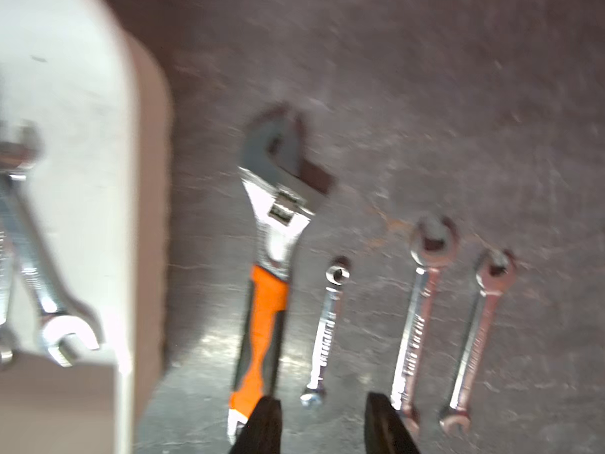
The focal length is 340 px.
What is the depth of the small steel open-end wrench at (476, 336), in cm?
22.1
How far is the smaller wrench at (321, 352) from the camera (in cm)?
22.1
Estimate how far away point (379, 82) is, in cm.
18.9
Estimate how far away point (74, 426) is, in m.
0.207
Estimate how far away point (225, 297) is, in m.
0.212
